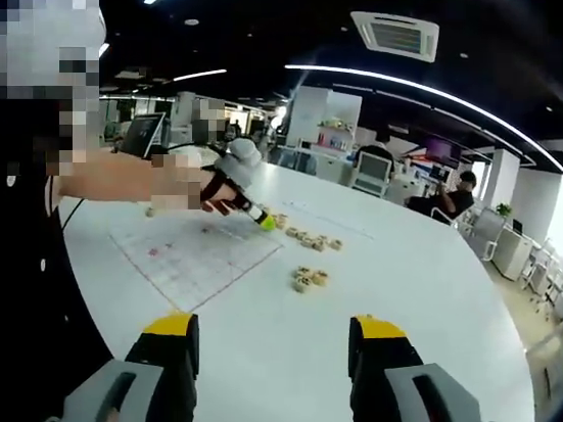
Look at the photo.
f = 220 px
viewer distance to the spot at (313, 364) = 186 millimeters
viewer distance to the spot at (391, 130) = 4940 millimeters
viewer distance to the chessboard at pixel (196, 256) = 327 millimeters
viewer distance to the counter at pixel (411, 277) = 378 millimeters
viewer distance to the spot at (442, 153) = 2344 millimeters
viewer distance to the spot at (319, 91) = 4465 millimeters
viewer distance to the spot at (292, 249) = 412 millimeters
